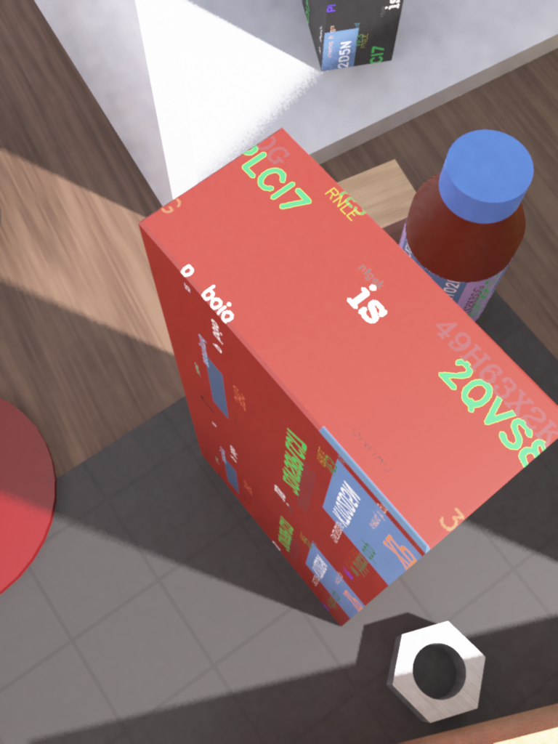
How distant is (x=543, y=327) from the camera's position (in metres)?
0.377

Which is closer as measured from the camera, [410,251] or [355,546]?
[355,546]

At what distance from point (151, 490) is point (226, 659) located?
7.6 cm

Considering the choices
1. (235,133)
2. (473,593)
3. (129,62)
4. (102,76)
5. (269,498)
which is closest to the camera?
(269,498)

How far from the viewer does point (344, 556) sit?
0.736ft

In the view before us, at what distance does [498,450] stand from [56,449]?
0.239 meters

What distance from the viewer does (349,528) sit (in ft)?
0.639

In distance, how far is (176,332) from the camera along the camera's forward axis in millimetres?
222

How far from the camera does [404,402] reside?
0.163 metres

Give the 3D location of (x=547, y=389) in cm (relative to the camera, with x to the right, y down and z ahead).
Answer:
(12.1, 0.8, 36.5)

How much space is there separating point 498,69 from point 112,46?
20.8cm

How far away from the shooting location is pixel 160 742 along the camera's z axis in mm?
310

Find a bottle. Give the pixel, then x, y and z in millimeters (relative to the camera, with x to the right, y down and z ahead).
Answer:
[471,217], at (67, -54, 284)

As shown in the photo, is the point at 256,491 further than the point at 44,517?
No

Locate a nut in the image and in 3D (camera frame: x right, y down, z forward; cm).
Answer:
(462, 661), at (7.0, 11.0, 30.8)

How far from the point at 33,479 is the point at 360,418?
0.220 m

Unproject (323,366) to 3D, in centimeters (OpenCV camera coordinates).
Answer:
(0.9, -0.1, 16.5)

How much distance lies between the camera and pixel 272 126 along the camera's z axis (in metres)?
0.401

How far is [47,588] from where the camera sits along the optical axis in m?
0.331
